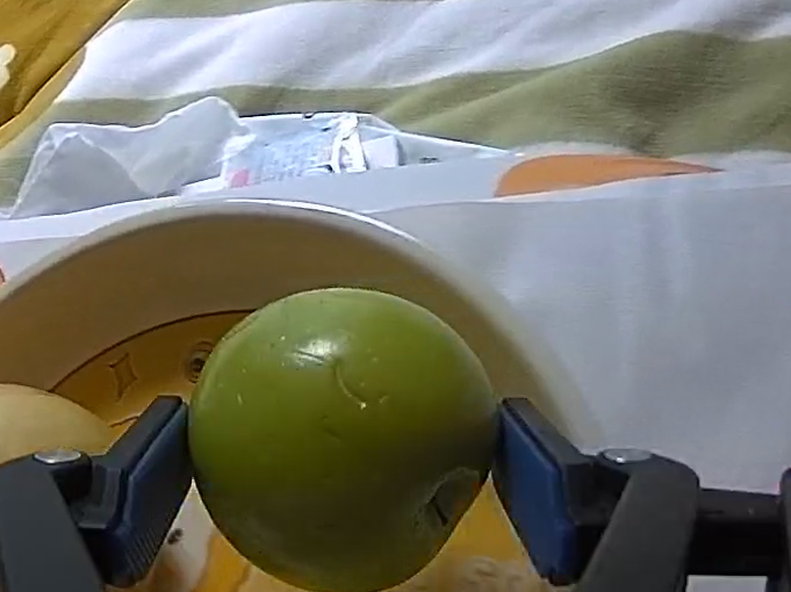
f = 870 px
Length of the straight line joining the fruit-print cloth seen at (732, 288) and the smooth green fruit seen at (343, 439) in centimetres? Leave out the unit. 12.9
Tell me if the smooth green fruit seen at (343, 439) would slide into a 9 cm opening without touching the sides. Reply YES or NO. YES.
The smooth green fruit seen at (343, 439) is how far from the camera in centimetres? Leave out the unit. 11.6
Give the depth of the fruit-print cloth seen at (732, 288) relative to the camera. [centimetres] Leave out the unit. 19.9
